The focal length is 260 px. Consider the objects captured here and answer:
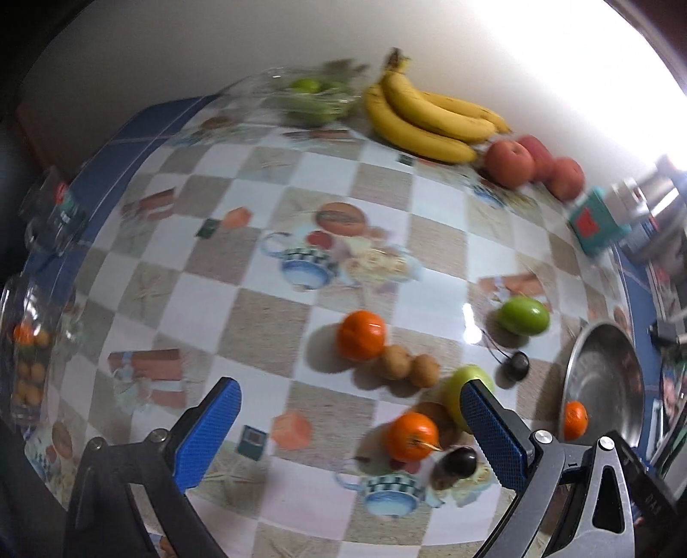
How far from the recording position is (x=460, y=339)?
21.3cm

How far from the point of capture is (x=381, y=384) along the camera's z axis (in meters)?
0.194

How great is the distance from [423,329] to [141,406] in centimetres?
25.6

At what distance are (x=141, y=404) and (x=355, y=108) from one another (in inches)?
17.16

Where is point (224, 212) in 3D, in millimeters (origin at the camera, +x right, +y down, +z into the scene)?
(-128, -93, 240)

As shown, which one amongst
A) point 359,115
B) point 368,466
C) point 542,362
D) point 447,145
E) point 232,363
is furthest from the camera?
point 359,115

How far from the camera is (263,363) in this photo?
7.55 inches

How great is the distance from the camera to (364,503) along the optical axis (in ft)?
0.514

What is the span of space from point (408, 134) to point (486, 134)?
0.107 meters

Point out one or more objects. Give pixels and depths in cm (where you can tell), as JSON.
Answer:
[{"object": "pale green mango", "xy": [462, 389]}, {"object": "dark cherry", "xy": [460, 462], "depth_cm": 15.8}]

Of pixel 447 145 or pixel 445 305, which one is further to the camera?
pixel 447 145

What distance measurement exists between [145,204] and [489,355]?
415mm

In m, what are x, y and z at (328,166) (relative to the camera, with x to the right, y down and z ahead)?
(-0.022, -0.156, 0.273)

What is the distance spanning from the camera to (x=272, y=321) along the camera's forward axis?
205 millimetres

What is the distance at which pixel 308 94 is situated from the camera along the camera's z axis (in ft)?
0.856

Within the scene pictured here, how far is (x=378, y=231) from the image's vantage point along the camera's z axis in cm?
24.5

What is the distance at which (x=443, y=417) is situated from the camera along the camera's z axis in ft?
0.614

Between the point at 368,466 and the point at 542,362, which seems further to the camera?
the point at 542,362
